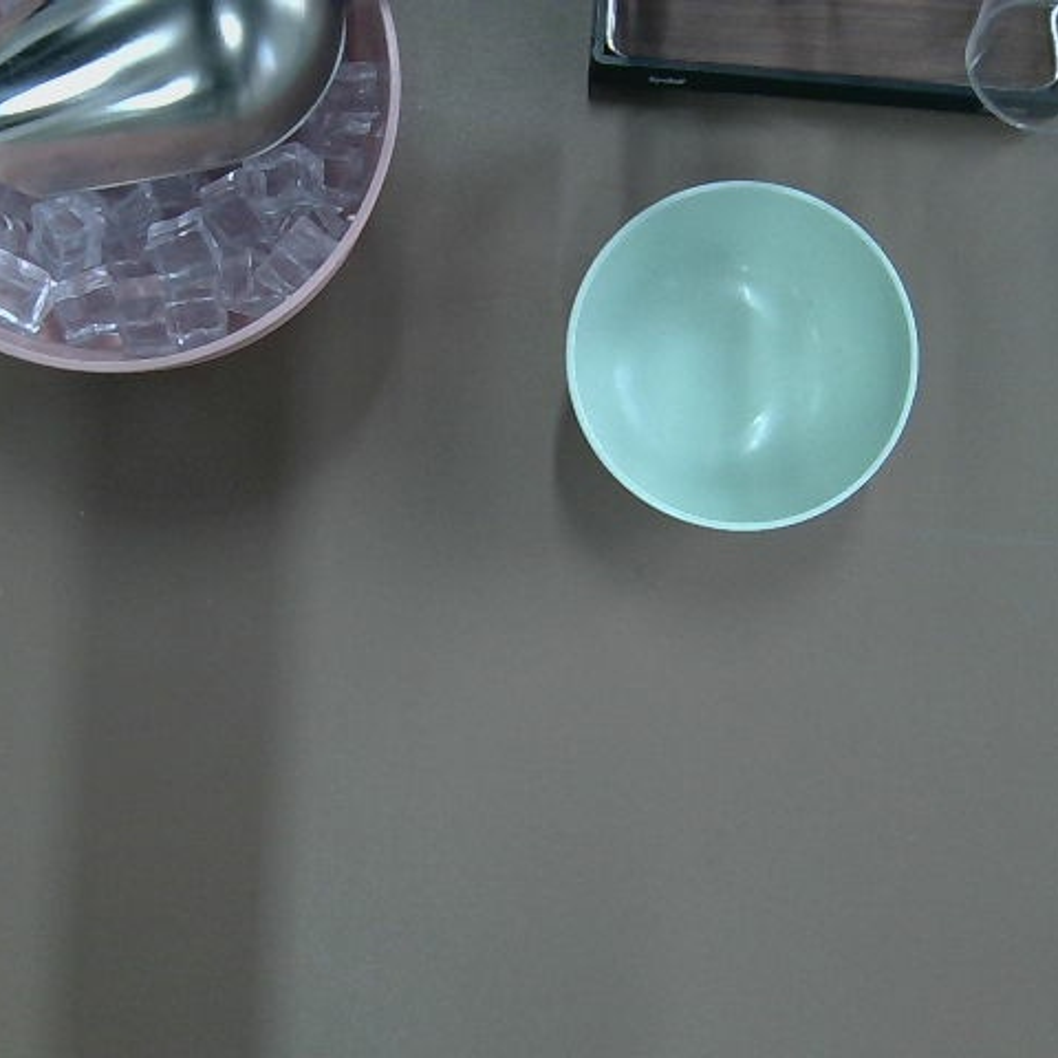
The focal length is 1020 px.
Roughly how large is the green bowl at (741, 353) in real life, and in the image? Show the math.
Actual span ≈ 13.5 cm
Edge pixels: (567, 355), (918, 355)
Apparent span = 918 - 567 = 351 px
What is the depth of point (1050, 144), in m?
0.454
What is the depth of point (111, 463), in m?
0.444
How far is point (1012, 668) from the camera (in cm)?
44.6
